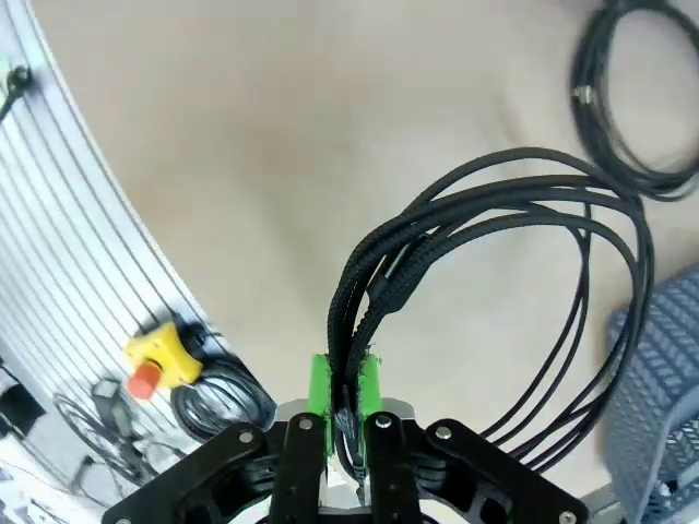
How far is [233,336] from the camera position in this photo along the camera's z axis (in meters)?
0.313

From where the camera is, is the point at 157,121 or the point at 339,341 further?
the point at 157,121

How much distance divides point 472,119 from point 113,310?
495 millimetres

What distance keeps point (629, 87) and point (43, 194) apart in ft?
2.095

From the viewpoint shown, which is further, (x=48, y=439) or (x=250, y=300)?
(x=48, y=439)

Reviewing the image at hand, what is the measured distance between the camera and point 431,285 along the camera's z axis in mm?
291

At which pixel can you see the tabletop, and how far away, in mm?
[273, 142], 246 mm

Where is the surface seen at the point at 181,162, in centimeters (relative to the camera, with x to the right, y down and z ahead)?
(-11.6, -7.5, 25.0)

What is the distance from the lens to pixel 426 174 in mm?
254

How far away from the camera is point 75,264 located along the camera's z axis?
445mm

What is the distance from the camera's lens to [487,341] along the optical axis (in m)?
0.314

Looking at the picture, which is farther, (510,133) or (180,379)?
(180,379)

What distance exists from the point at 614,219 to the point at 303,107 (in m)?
0.251

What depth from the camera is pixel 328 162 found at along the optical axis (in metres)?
0.252

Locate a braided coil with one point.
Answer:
(492, 218)

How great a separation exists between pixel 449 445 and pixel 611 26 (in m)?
0.279

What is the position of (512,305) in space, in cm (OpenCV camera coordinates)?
(13.1, 2.8, 29.9)

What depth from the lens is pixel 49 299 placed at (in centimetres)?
46.9

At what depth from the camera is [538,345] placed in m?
0.317
